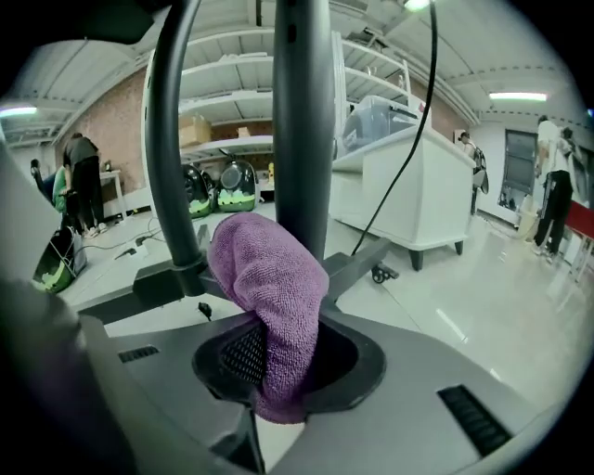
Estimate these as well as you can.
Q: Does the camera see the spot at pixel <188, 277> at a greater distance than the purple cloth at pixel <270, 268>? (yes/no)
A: Yes.
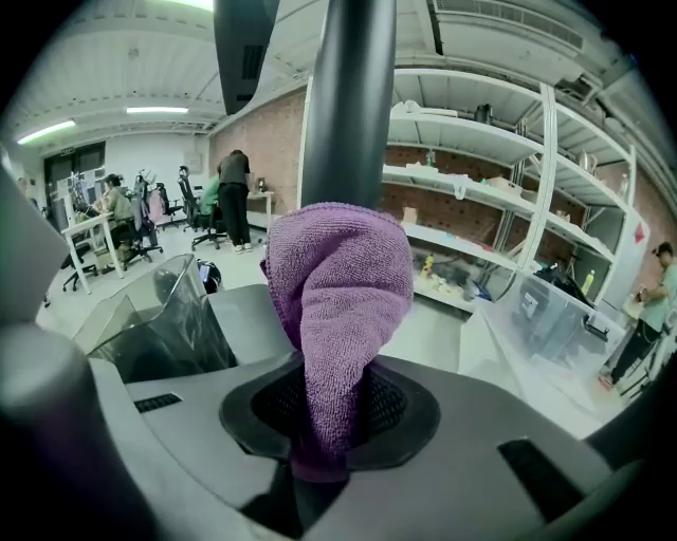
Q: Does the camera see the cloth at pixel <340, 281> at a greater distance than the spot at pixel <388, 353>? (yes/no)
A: No.
